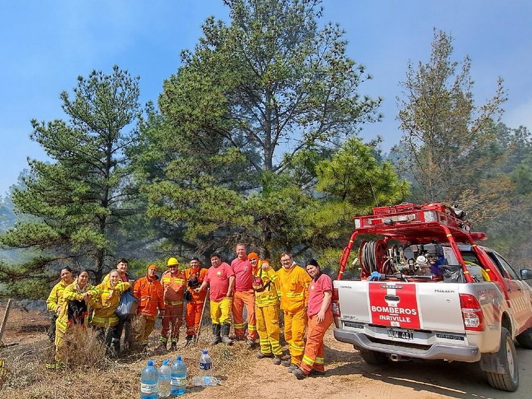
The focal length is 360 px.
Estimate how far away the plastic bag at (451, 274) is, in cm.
503.5
